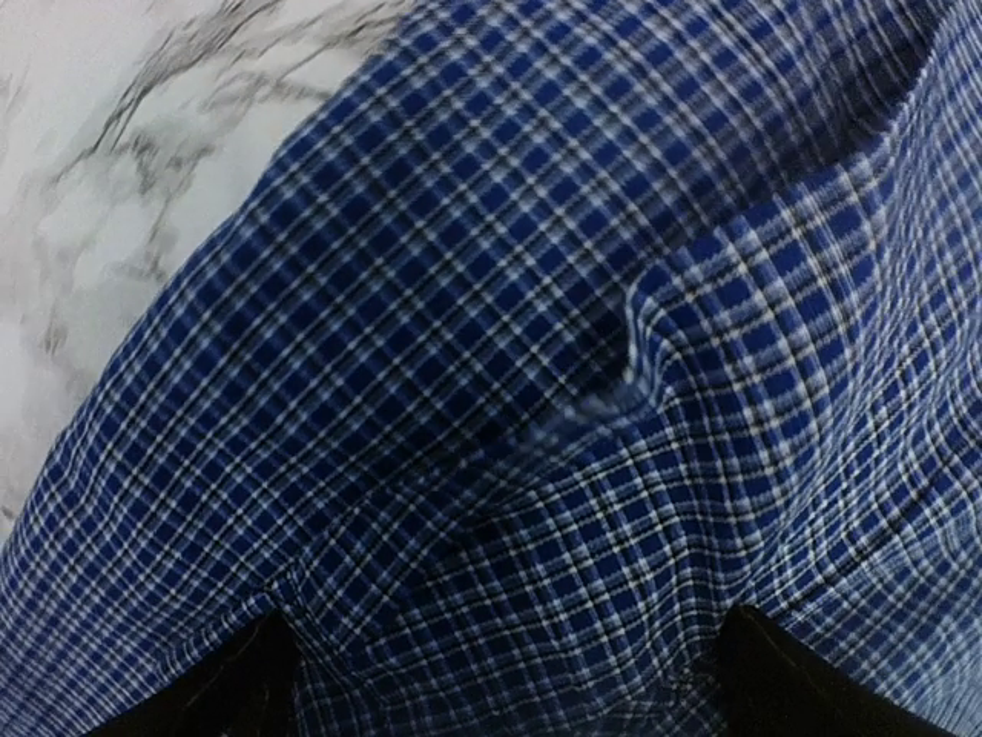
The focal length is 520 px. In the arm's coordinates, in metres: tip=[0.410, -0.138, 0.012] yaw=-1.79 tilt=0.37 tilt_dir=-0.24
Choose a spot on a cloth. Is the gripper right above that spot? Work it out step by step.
Cloth: at (571, 352)
Going straight down, the gripper lands at: (505, 648)
Gap right in the picture ~ 0.012 m
Gap up in the picture ~ 0.058 m
Picture right, in the arm's axes = (cos(yaw), sin(yaw)) = (cos(-1.79), sin(-1.79)) = (-0.217, -0.976)
Picture up, in the arm's axes = (-sin(yaw), cos(yaw)) = (0.976, -0.217)
Move = gap right * picture right + gap up * picture up = 0.012 * (-0.217, -0.976) + 0.058 * (0.976, -0.217) = (0.054, -0.024) m
Goal = tip + move = (0.410, -0.138) + (0.054, -0.024) = (0.464, -0.162) m
Length of the move = sqrt(0.054**2 + (-0.024)**2) = 0.059 m
Lined up (within 0.02 m)? 0.059 >= 0.02, so no
